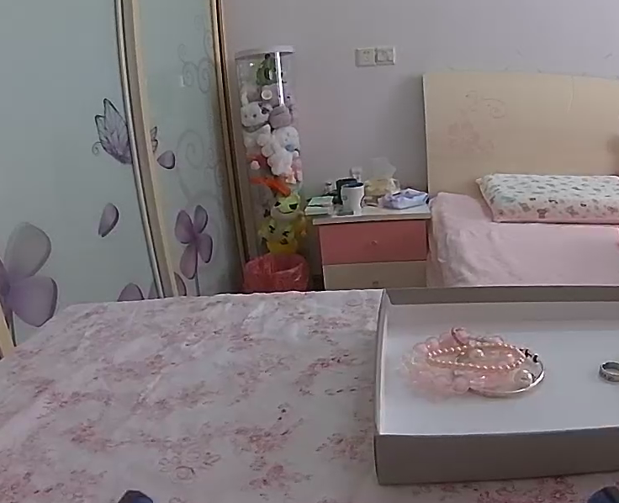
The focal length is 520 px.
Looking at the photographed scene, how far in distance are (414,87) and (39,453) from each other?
7.222 feet

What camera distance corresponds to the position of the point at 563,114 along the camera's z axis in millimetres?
2077

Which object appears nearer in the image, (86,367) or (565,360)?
(565,360)

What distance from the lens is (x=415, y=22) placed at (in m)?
2.14

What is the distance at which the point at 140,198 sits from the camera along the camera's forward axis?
158.5cm

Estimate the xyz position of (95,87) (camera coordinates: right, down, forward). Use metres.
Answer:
(-0.609, -0.487, 1.336)

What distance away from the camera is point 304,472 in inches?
11.01

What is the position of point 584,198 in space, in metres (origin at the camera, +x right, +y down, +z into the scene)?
(1.026, -0.238, 1.769)

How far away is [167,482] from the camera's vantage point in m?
0.28

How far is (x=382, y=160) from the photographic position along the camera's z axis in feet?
7.64

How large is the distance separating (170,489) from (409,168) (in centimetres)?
218.7

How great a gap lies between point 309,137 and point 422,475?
2208 millimetres

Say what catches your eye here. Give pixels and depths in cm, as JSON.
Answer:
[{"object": "shallow grey tray", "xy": [595, 452], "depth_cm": 23.3}, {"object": "pink floral cloth", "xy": [250, 478], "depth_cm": 27.9}, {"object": "bed", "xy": [586, 242], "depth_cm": 155.7}, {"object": "nightstand", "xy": [372, 238], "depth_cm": 209.1}]

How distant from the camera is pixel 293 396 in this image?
0.36 metres

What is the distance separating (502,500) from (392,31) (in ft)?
7.40

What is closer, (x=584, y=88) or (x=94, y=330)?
(x=94, y=330)

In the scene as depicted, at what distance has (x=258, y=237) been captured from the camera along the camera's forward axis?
2.43m
